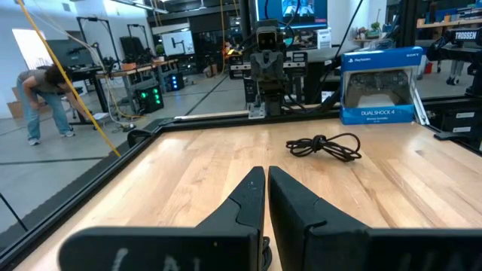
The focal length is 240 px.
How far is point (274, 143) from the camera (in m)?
0.602
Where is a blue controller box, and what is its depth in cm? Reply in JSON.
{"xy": [379, 71], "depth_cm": 60.8}
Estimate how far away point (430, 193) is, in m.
0.358
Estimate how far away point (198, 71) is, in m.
6.177
